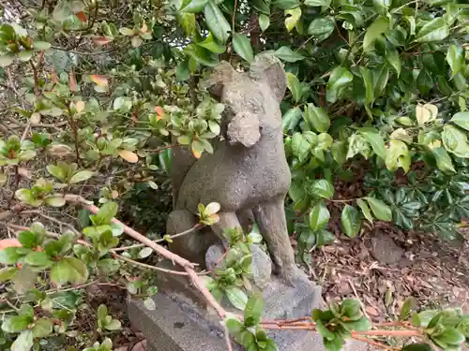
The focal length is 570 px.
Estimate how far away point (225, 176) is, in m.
1.32
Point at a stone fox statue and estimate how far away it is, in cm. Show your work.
Position in the image: (238, 167)
Opposite edges: (203, 264), (257, 56)
Size in pixels = √((257 - 203)² + (264 - 56)²) = 215 px
True size ≈ 50.0 cm
Depth = focal length × true size / size in pixels = 570 × 50.0 / 215 = 132.6 cm
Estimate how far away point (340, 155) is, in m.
1.69
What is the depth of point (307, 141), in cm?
162.7
